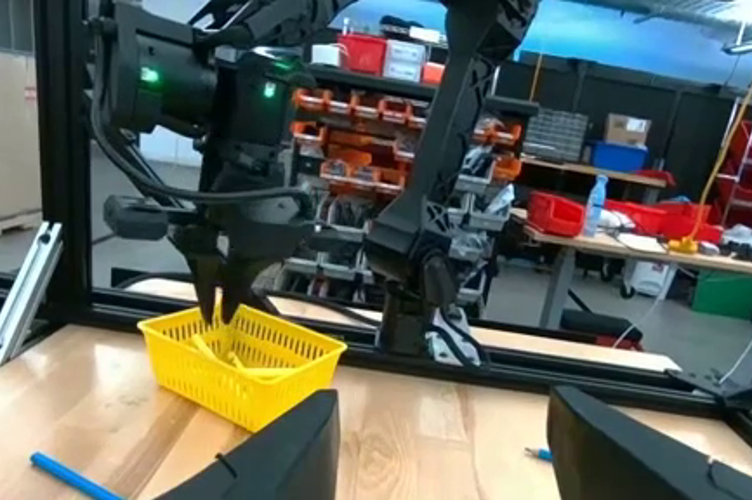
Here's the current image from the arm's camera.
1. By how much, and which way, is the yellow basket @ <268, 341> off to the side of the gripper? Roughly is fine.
left: 13 cm
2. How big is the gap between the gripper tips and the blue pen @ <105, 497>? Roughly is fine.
32 cm
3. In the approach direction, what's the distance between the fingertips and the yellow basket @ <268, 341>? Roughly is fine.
40 cm
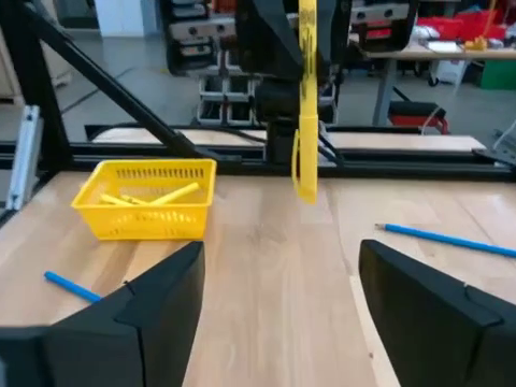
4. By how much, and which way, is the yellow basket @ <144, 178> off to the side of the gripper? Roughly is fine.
left: 16 cm
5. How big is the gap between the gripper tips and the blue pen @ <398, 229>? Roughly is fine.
36 cm
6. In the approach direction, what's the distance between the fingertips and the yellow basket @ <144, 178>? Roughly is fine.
36 cm
